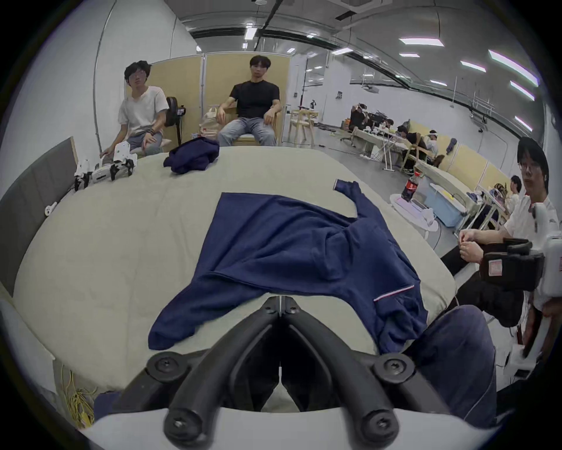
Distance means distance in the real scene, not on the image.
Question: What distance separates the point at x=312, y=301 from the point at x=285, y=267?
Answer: 8.0 cm.

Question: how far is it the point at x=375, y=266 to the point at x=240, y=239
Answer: 29.8 cm.

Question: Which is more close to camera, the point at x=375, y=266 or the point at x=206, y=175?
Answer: The point at x=375, y=266.

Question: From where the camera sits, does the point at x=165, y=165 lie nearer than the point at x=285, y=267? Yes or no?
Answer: No.

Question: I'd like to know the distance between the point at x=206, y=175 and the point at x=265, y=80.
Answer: 147.7 cm.

